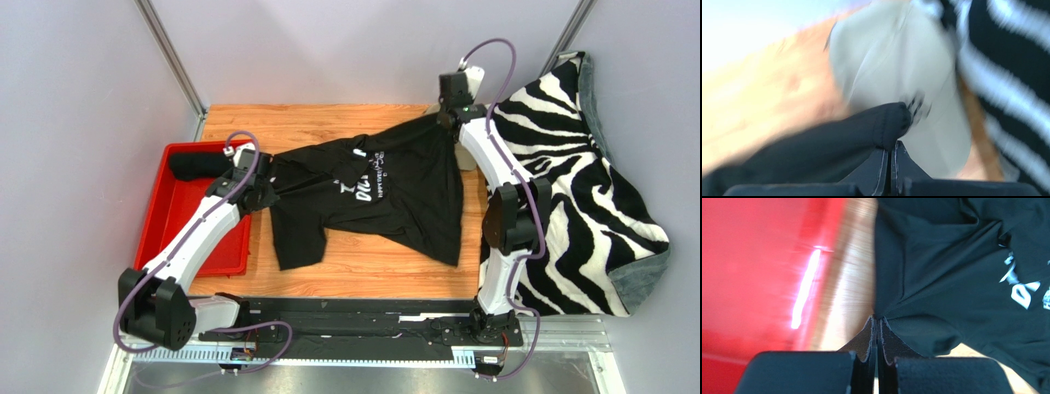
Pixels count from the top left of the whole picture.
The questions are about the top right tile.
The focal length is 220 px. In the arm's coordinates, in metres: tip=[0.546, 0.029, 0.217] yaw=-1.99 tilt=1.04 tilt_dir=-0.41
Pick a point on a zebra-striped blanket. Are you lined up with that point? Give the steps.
Zebra-striped blanket: pixel (1041, 75)
Spot straight below the gripper: (892, 150)
Error right in the image ≈ 0.144 m
Error up in the image ≈ 0.067 m
Image right, in the arm's axes = (cos(yaw), sin(yaw)) = (cos(-1.99), sin(-1.99)) = (-0.407, -0.913)
Image up, in the arm's axes = (-sin(yaw), cos(yaw)) = (0.913, -0.407)
Move = error right · image right + error up · image up = 0.144 · (-0.407, -0.913) + 0.067 · (0.913, -0.407) = (0.003, -0.159) m
Goal = tip + move = (0.546, 0.029) + (0.003, -0.159) = (0.549, -0.130) m
Length of the move = √(0.003² + (-0.159)²) = 0.159 m
Lined up (within 0.02 m)? 0.159 ≥ 0.02, so no
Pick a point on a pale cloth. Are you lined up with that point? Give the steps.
Pale cloth: pixel (899, 64)
Spot straight below the gripper: (892, 150)
Error right in the image ≈ 0.010 m
Error up in the image ≈ 0.110 m
Image right, in the arm's axes = (cos(yaw), sin(yaw)) = (cos(-1.99), sin(-1.99)) = (-0.407, -0.913)
Image up, in the arm's axes = (-sin(yaw), cos(yaw)) = (0.913, -0.407)
Move = error right · image right + error up · image up = 0.010 · (-0.407, -0.913) + 0.110 · (0.913, -0.407) = (0.096, -0.054) m
Goal = tip + move = (0.546, 0.029) + (0.096, -0.054) = (0.642, -0.025) m
Length of the move = √(0.096² + (-0.054)²) = 0.110 m
Lined up (within 0.02 m)? 0.110 ≥ 0.02, so no
